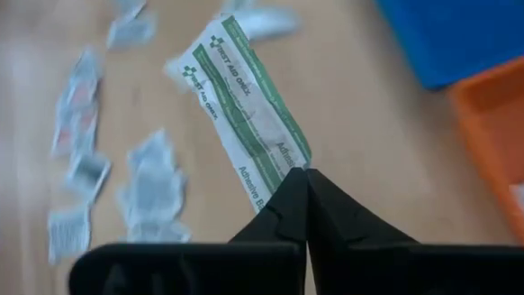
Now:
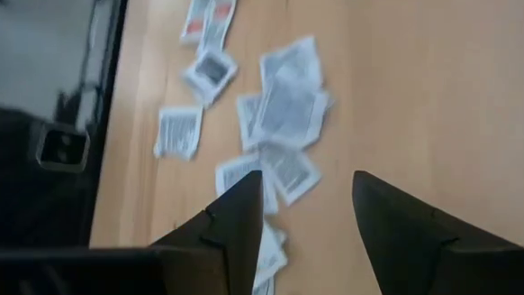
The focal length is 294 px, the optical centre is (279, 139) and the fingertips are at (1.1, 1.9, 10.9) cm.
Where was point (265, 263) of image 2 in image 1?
out of view
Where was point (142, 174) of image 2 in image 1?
[41, 280]
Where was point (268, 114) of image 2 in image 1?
[140, 198]
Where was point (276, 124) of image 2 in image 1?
[149, 204]
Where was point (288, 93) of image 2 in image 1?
[152, 178]
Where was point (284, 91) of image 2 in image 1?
[149, 177]
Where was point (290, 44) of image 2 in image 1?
[148, 138]
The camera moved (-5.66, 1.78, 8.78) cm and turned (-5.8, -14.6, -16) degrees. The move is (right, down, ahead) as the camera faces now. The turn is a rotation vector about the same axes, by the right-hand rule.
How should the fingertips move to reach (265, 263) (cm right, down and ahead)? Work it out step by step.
Same point in image 1: out of view, so can't triangulate
Depth by eye ≈ 20.2 cm
Right of the camera = (x − centre x) × depth / focal length = (265 − 279) × 20.2 / 294 = -1.0 cm
Down from the camera = (y − centre y) × depth / focal length = (263 − 139) × 20.2 / 294 = 8.5 cm
Offset = (right, down, depth) − fingertips = (-1.0, 8.5, 20.2) − (1.1, 1.9, 10.9) = (-2.1, 6.6, 9.3) cm
Is that point where the fingertips would close? no
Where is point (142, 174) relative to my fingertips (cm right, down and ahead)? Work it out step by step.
Same point in image 1: (41, 280)
Lens distortion: small, but there's too little parallax to triangulate reliably
Depth by eye ≈ 28.4 cm
Right of the camera = (x − centre x) × depth / focal length = (142 − 279) × 28.4 / 294 = -13.2 cm
Down from the camera = (y − centre y) × depth / focal length = (174 − 139) × 28.4 / 294 = 3.4 cm
Offset = (right, down, depth) − fingertips = (-13.2, 3.4, 28.4) − (1.1, 1.9, 10.9) = (-14.3, 1.5, 17.5) cm
Is that point where the fingertips would close? no
